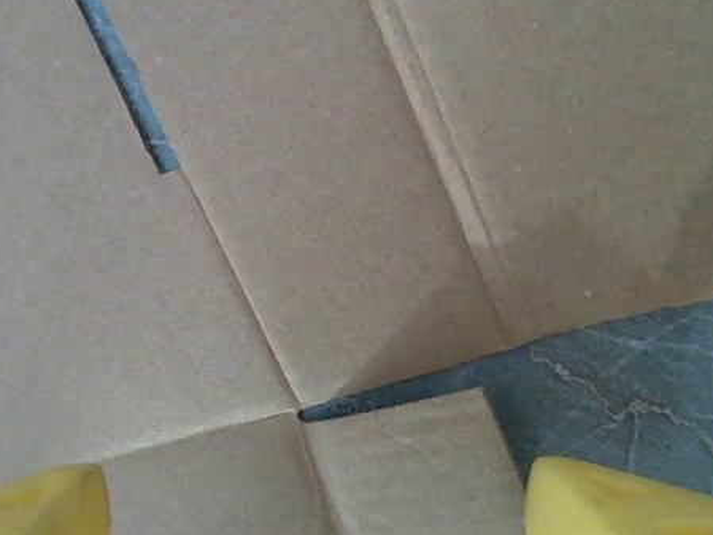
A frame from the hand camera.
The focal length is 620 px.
Q1. Still short of the cardboard located at 469,124 after the jaws advance 6 cm straight ahead? Yes or no?
A1. no

Q2. Does the end effector need a leftward or rightward shift to align with the cardboard located at 469,124?
A2. That's right.

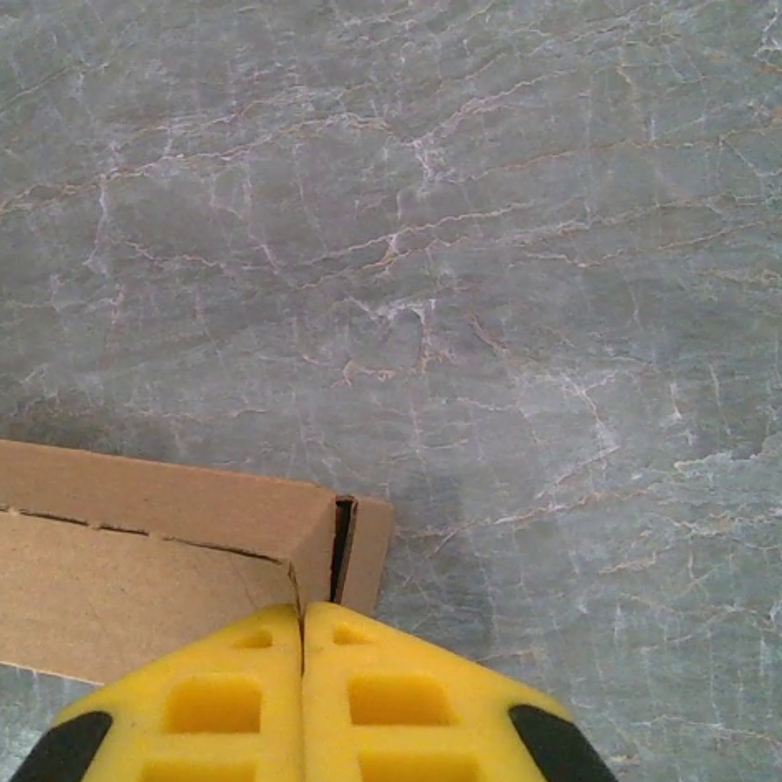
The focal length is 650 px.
Q3. Still short of the box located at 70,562 after the jaws advance 1 cm straight ahead? Yes or no?
A3. yes

Q4. Does the end effector need a leftward or rightward shift to align with the box?
A4. That's left.

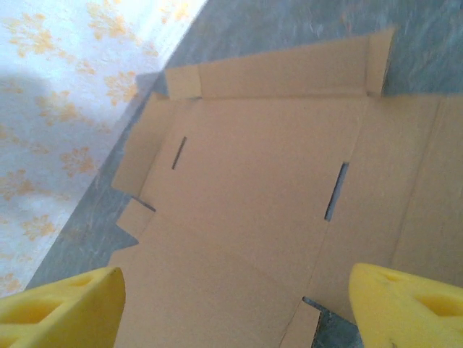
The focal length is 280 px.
Q5. Still short of the cardboard located at 349,67 after the jaws advance 6 cm straight ahead? Yes or no?
A5. yes

Q6. Does the end effector need a leftward or rightward shift to align with the cardboard located at 349,67?
A6. That's right.

